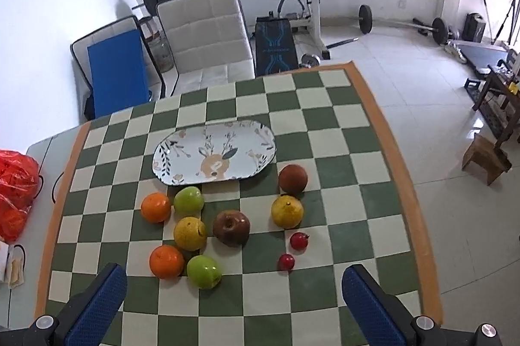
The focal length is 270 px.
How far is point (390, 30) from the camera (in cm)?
190.8
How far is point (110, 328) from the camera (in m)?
0.424
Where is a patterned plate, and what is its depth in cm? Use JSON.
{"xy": [214, 151], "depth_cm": 57.0}
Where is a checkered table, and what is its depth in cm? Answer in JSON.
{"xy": [325, 311], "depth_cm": 37.6}
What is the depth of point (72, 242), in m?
0.540
